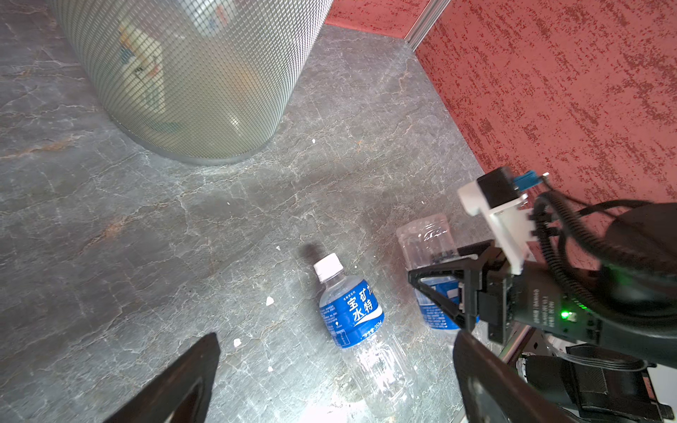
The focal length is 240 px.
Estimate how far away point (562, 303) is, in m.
0.195
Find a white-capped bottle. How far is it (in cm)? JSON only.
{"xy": [353, 314], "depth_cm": 24.8}
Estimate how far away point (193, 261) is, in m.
0.255
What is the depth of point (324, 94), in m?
0.451
